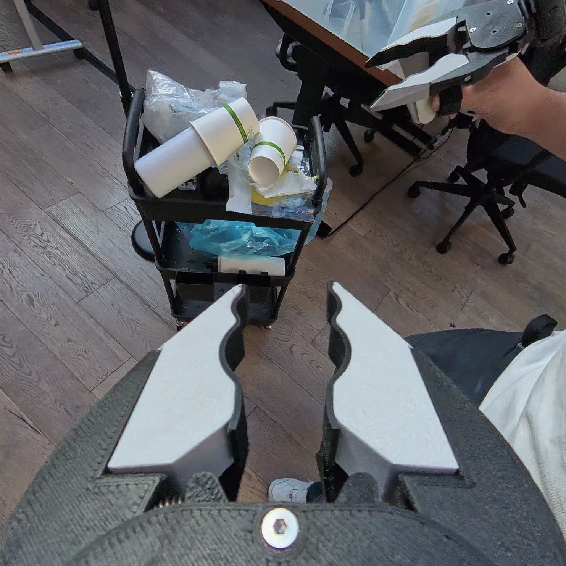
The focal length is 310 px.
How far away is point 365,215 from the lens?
5.586 ft

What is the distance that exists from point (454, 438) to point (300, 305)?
1.27 meters

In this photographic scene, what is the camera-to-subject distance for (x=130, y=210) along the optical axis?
1.44 meters

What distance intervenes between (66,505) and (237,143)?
0.63 metres

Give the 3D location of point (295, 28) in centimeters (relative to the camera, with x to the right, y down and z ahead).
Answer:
(4.4, -76.9, 103.8)

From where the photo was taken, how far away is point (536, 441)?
0.24 metres

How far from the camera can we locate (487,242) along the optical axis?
1776 millimetres

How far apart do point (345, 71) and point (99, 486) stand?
119.2 cm

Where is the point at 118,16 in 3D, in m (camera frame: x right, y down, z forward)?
(-1.076, -1.719, 2.255)

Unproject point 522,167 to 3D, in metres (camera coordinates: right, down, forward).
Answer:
(0.983, -0.459, 1.293)

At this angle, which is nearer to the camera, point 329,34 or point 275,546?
point 275,546

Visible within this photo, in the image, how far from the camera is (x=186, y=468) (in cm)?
6.1

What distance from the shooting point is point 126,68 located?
1975 mm

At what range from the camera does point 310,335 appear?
4.130ft

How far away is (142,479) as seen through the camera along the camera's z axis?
0.06m

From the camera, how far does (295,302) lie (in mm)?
1330

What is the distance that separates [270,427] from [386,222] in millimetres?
1229

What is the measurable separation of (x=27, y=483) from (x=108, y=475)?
1185mm

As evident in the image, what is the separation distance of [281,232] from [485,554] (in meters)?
0.92
